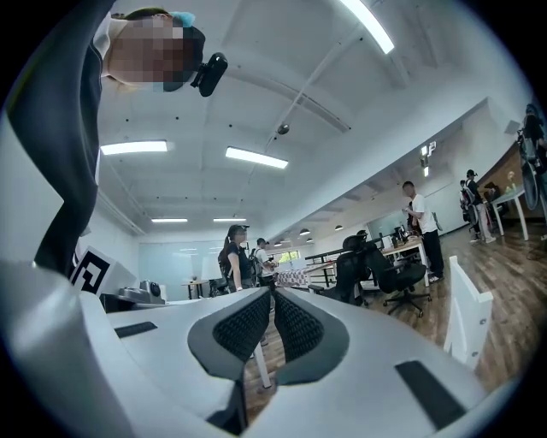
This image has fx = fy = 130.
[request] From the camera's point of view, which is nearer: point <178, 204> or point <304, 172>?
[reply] point <304, 172>
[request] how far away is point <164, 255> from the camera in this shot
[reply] 4.05m
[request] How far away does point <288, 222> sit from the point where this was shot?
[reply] 4.50m
